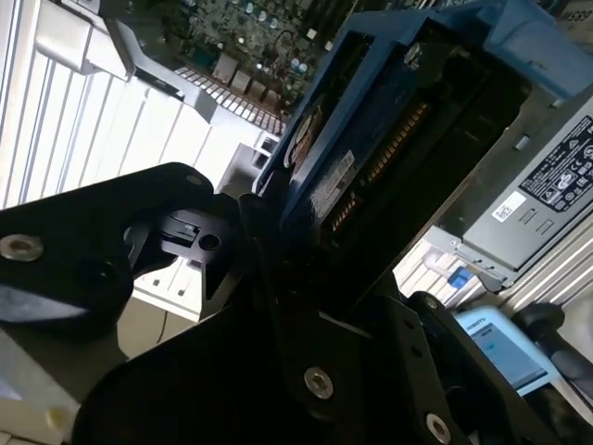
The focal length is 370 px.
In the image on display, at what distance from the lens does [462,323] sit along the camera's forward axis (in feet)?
1.765

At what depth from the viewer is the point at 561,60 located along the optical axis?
7.1 centimetres

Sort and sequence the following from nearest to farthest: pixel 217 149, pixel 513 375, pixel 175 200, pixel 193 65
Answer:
1. pixel 175 200
2. pixel 193 65
3. pixel 217 149
4. pixel 513 375

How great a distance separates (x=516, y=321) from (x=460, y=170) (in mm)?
600

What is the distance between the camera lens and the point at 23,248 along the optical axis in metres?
0.065

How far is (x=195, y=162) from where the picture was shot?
454 millimetres

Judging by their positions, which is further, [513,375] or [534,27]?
[513,375]

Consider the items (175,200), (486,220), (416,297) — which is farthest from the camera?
(486,220)

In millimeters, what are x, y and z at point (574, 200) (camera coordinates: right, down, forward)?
(221, -17, 288)

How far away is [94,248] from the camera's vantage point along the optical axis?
2.84 inches

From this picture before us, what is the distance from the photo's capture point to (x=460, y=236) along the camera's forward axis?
12.04 inches

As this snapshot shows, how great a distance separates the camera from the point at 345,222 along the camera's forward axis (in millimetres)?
95

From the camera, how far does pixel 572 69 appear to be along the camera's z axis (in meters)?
0.071

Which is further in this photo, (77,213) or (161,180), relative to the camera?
(161,180)

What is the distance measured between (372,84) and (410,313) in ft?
0.210

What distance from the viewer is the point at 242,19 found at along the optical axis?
35.4cm

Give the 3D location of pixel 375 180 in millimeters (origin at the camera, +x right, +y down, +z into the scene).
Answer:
(20, -10, 90)

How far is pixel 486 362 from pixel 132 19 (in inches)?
11.99

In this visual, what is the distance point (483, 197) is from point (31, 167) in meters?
0.518

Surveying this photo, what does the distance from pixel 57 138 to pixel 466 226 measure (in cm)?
46.5

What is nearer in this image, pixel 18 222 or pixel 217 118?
pixel 18 222

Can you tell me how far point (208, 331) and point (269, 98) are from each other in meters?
0.338

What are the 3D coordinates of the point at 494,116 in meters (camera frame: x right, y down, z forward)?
(0.043, -0.023, 0.078)
